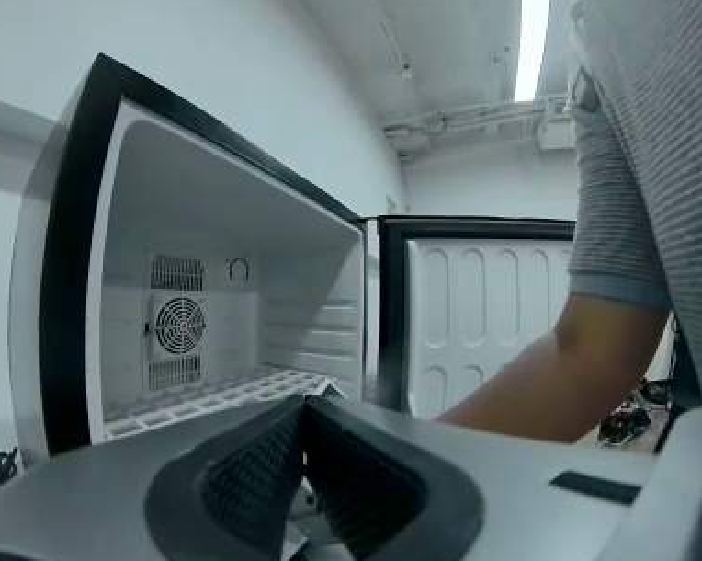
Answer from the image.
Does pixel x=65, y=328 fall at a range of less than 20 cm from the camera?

yep

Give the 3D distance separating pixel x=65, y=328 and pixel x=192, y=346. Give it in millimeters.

approximately 322 mm

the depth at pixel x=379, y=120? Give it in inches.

approximately 107.1 in

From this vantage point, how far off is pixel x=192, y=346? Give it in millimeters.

approximately 376 mm

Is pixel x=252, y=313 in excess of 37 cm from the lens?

yep

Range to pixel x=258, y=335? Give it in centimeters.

approximately 50.8 cm

